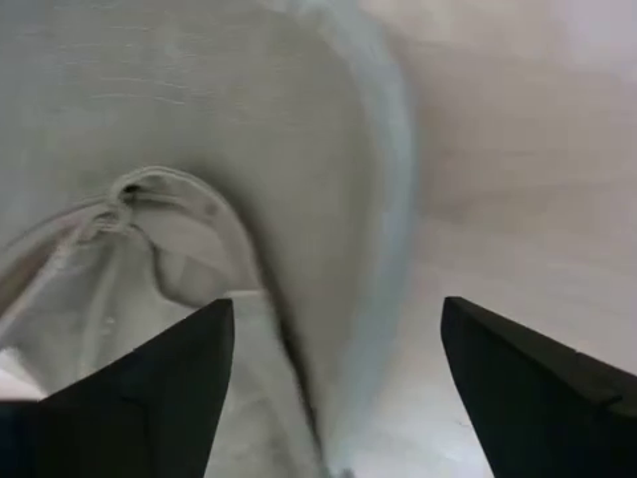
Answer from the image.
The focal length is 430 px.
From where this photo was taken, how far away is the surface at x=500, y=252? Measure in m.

0.126m

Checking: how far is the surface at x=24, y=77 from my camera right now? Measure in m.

0.141m

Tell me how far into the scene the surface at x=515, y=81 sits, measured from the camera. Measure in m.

0.108m

